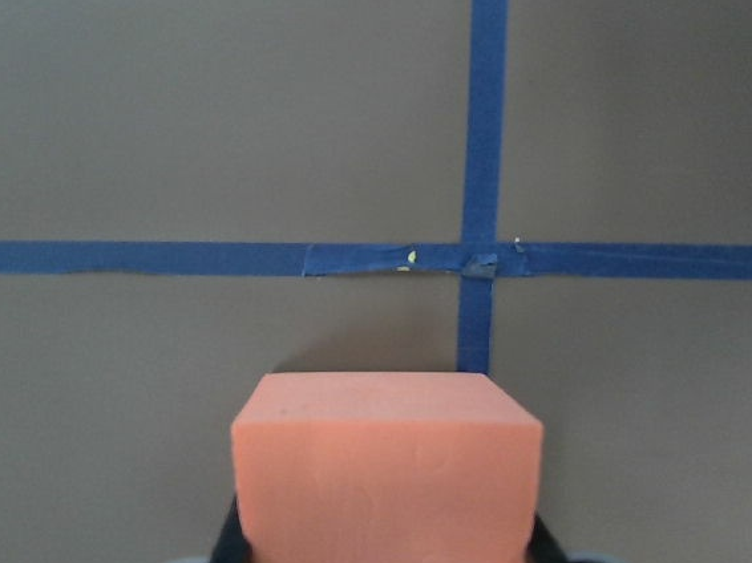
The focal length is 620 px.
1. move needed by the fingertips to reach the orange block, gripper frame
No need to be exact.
Right by 0 mm / up by 21 mm / back by 29 mm
